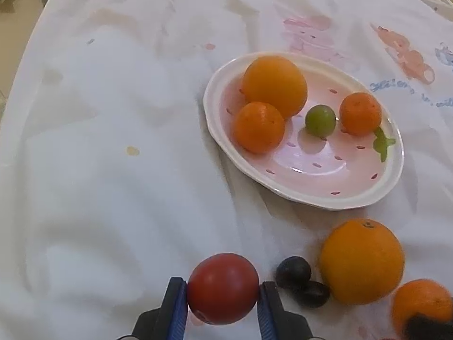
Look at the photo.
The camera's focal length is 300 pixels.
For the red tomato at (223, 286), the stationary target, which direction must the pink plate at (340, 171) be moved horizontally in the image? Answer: Left
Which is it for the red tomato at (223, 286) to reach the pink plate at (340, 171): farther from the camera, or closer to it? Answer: Farther
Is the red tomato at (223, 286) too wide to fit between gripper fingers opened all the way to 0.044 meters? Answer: No
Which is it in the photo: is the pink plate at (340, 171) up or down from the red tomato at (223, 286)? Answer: Up
